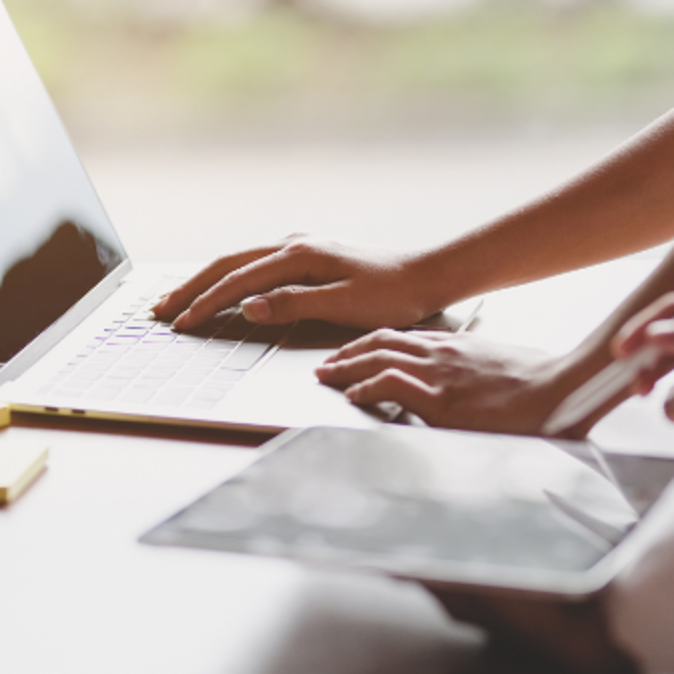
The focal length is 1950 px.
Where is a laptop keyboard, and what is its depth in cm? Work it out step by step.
Position in the image: (161, 362)
Edges: (41, 386), (283, 335)
Span in the image = √((283 − 41)² + (386 − 335)²) = 247 px
Physical span ≈ 14.1 cm
Depth = focal length × physical span ÷ span in the image = 1950 × 14.1 ÷ 247 = 111.3 cm
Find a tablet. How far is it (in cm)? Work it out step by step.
Position in the image: (432, 508)
Edges: (143, 536), (644, 512)
Span in the image = √((644 − 143)² + (536 − 512)²) = 502 px
Physical span ≈ 21.5 cm
Depth = focal length × physical span ÷ span in the image = 1950 × 21.5 ÷ 502 = 83.5 cm
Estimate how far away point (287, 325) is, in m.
1.181
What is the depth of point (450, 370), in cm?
100.9
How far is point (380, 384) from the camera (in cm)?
101.5
